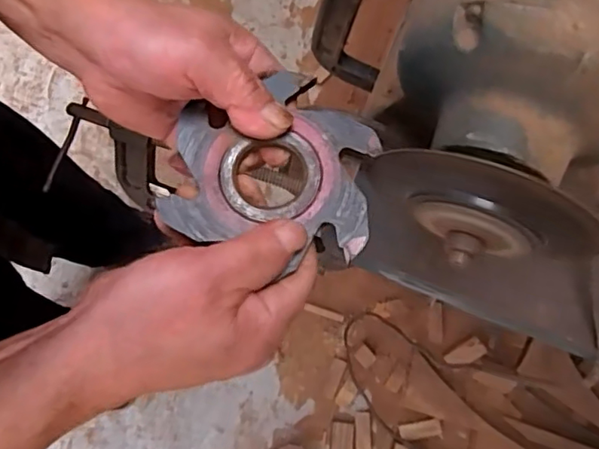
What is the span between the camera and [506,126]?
0.276 metres

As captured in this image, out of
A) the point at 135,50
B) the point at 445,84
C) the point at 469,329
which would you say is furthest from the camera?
the point at 469,329

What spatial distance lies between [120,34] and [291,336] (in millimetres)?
1066

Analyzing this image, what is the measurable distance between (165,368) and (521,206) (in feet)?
0.564

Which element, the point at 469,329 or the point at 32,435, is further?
the point at 469,329

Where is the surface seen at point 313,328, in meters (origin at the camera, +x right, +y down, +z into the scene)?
(0.028, 0.222, 1.269)

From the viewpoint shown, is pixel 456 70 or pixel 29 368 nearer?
pixel 29 368

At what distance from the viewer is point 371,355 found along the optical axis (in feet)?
4.078

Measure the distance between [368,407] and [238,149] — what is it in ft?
3.397

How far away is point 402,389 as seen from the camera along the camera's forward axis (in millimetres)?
1246

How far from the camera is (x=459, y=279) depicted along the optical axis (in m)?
0.432

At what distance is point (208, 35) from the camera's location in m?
0.271

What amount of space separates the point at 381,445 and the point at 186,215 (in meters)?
1.067

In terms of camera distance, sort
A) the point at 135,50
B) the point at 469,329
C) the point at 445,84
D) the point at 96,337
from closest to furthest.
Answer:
the point at 96,337 < the point at 135,50 < the point at 445,84 < the point at 469,329

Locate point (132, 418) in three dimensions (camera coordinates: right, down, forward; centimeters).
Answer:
(-34.7, 39.4, 120.3)

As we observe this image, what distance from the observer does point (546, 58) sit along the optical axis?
254 mm

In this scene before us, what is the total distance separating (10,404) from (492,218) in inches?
8.90

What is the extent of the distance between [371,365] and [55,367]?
3.464 feet

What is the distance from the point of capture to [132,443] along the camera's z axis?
3.906 ft

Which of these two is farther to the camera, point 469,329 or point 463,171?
point 469,329

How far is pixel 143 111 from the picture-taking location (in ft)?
1.004

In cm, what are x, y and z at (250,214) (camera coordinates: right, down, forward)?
(-2.5, -0.6, 28.4)

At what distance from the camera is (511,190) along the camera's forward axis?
25.2 centimetres
